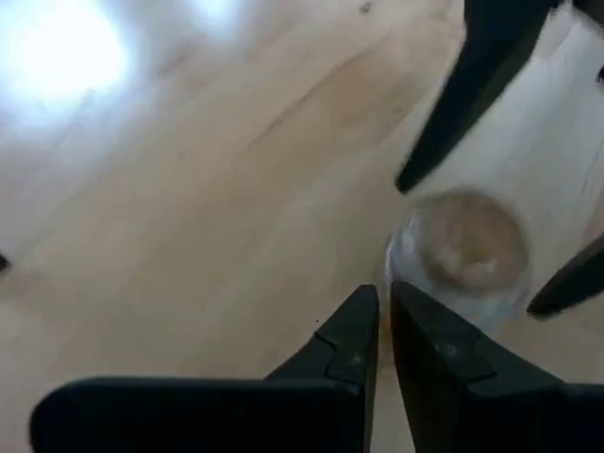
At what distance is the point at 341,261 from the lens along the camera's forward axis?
166 mm

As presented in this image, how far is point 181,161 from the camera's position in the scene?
189 millimetres

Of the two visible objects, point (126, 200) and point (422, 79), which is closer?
point (126, 200)

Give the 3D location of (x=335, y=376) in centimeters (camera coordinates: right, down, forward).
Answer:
(0.5, 2.2, 5.9)

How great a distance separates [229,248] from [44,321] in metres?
0.067

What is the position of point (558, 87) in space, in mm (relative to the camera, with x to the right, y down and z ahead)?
(157, -86, 235)

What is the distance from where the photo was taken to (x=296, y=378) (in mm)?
59

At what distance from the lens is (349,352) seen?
0.217ft

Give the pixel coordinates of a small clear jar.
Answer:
[462, 249]

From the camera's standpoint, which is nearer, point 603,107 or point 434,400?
point 434,400

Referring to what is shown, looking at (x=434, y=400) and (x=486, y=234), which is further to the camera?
(x=486, y=234)

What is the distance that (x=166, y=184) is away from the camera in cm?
18.2

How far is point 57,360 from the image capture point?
142 millimetres

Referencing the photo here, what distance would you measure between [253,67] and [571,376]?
20.9 centimetres

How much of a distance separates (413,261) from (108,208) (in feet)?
0.423

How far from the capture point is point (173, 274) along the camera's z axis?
160 millimetres

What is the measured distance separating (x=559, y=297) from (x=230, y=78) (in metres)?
0.186

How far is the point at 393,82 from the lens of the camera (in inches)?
8.94
